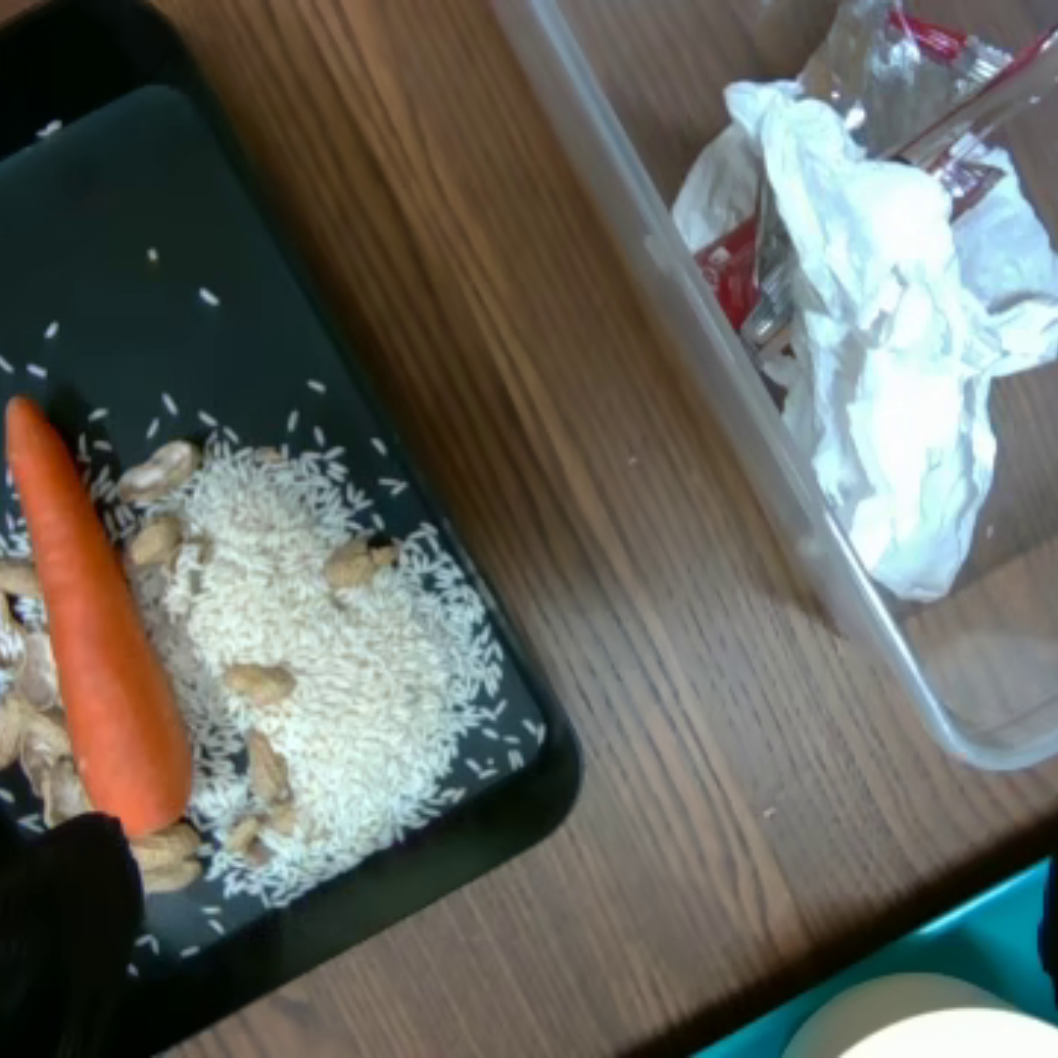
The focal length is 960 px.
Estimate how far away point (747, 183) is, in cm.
29.2
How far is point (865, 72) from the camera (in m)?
0.285
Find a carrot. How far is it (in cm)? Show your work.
Pixel: (116, 692)
Edge pixels: (27, 400), (157, 831)
Span in the image = sqrt((157 - 27)^2 + (831 - 400)^2) = 450 px
Actual span: about 13.4 cm
Distance from the camera = focal length * actual span / span in the image = 960 * 13.4 / 450 = 28.6 cm
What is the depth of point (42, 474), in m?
0.281
